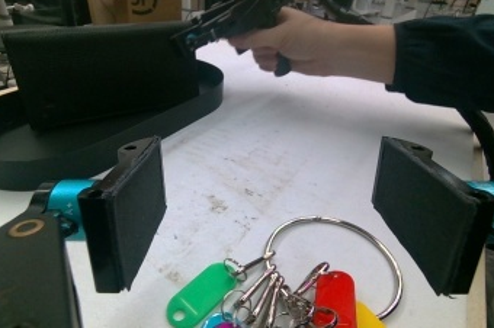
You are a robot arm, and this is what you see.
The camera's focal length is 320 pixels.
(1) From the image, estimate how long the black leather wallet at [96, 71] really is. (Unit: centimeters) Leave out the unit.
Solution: 17.5
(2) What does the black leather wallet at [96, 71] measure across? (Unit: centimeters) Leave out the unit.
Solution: 9.6
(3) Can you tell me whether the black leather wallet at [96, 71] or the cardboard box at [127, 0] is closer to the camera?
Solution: black leather wallet
